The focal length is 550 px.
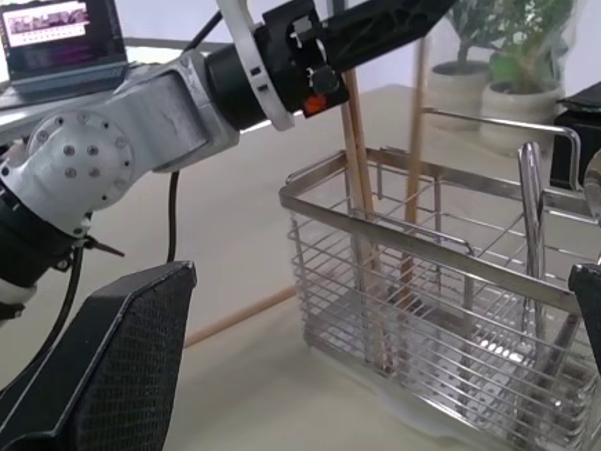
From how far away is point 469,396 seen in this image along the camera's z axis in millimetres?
318

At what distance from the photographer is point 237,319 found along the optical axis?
1.472ft

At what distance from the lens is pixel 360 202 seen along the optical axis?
368 mm

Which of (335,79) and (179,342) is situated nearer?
(179,342)

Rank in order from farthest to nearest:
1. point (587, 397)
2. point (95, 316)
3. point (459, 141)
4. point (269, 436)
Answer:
point (459, 141)
point (269, 436)
point (587, 397)
point (95, 316)

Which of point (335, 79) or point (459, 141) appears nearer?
point (335, 79)

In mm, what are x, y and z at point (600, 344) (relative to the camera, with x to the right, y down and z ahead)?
(51, 20, 93)

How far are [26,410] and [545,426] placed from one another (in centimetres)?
29.2

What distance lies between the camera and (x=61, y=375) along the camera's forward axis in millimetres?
63

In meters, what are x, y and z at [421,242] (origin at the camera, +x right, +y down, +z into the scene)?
(0.059, 0.008, 0.268)

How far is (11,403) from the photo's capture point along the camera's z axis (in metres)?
0.060

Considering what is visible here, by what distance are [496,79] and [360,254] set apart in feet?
1.557

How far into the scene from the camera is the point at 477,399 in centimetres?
31.6

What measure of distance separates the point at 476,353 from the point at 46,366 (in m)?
0.274

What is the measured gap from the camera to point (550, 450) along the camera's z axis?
0.286 metres

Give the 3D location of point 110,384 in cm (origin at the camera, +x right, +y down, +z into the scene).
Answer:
(-2.3, 1.9, 6.6)

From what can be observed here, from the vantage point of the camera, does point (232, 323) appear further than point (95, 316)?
Yes

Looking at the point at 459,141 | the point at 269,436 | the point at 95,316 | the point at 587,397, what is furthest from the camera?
the point at 459,141

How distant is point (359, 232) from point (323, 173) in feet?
0.265

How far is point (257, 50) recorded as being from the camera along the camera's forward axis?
28.9 centimetres

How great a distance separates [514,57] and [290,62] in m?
0.472

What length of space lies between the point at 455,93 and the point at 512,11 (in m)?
0.126

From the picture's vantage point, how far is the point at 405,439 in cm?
32.9
